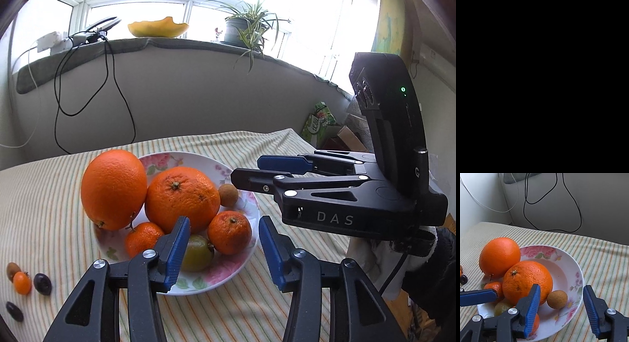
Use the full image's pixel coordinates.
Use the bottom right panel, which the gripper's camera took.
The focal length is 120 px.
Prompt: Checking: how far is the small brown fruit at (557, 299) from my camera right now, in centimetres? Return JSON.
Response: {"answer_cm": 14.6}

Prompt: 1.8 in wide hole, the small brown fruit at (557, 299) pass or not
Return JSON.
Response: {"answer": true}

